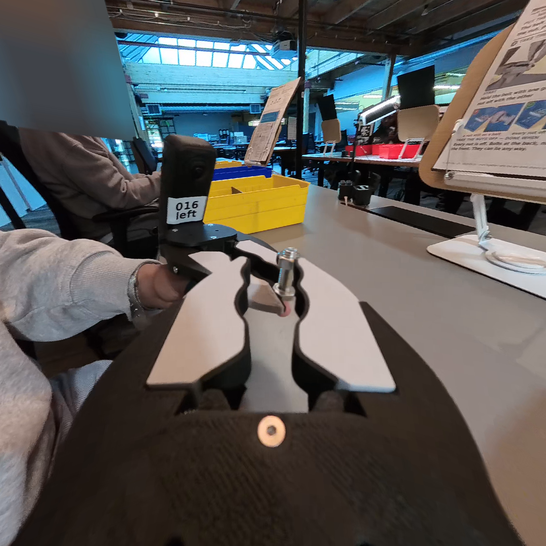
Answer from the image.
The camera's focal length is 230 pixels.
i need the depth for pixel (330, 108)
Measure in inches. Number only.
97.9
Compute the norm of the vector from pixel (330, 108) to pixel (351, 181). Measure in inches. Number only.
88.3
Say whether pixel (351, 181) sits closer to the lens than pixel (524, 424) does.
no
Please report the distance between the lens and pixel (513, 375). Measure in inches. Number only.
8.5
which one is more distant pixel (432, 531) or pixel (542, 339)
pixel (542, 339)
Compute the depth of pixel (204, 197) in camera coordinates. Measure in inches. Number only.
9.3
